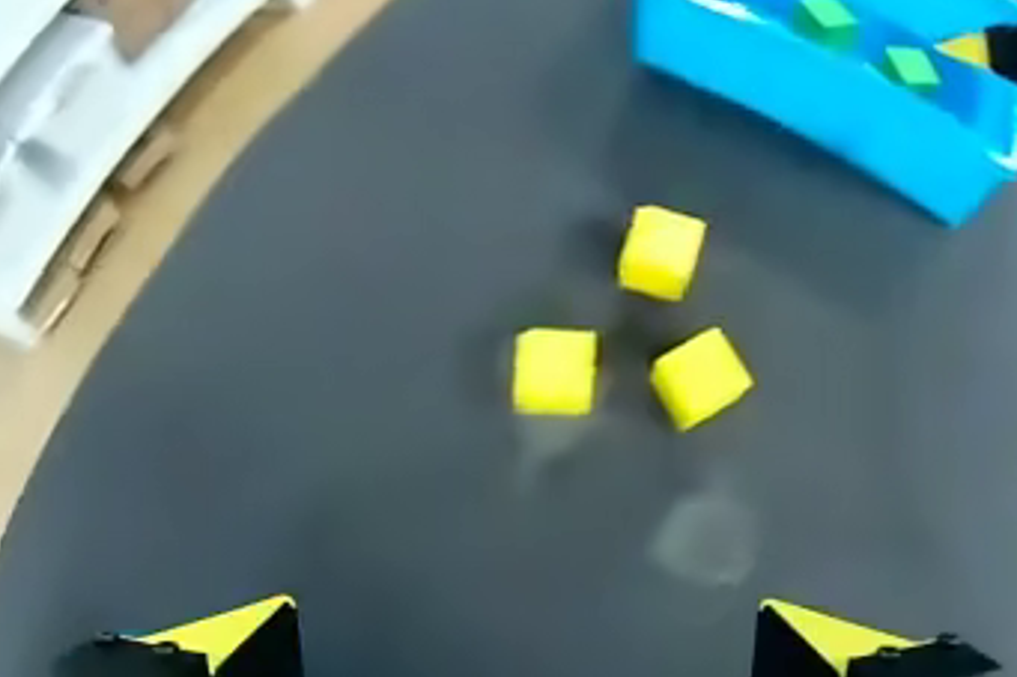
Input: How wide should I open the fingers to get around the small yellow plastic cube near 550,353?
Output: roughly 3.4 centimeters
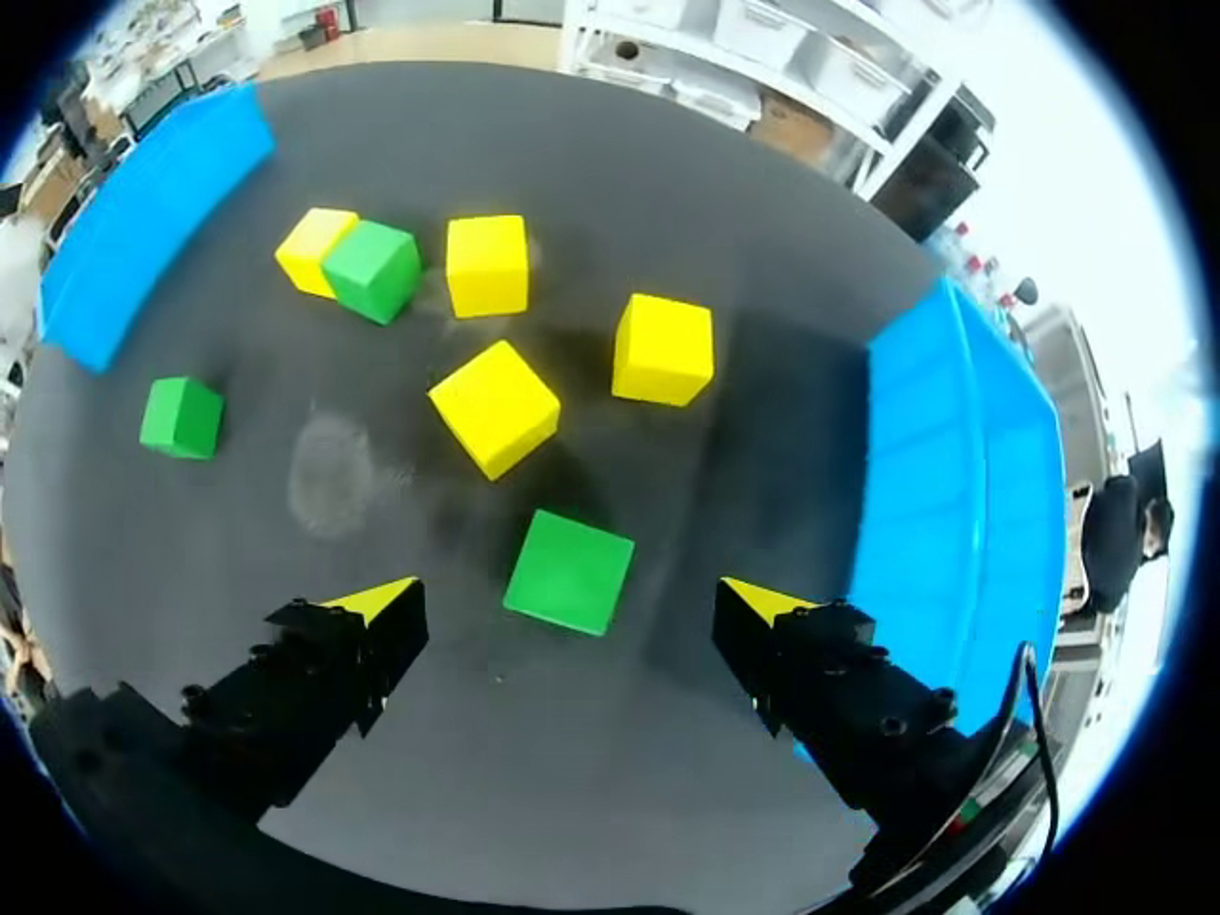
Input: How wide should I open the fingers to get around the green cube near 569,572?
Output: roughly 2.9 centimeters
